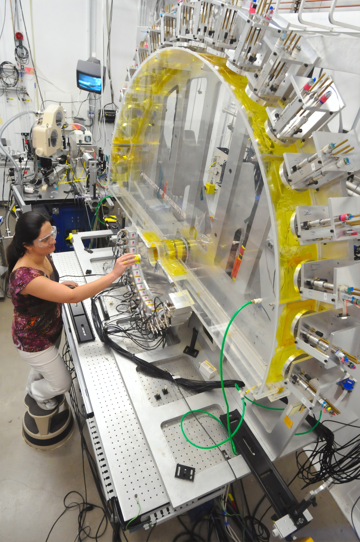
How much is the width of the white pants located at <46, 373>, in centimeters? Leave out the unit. 33.9
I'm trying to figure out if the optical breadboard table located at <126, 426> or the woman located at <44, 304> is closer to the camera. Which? optical breadboard table
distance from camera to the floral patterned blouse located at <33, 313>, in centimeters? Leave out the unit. 246.9
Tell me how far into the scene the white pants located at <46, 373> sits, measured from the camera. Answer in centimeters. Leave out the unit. 262.0
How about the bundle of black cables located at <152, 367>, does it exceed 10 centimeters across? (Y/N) N
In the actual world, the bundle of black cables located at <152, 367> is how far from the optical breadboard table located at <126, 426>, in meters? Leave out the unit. 0.390
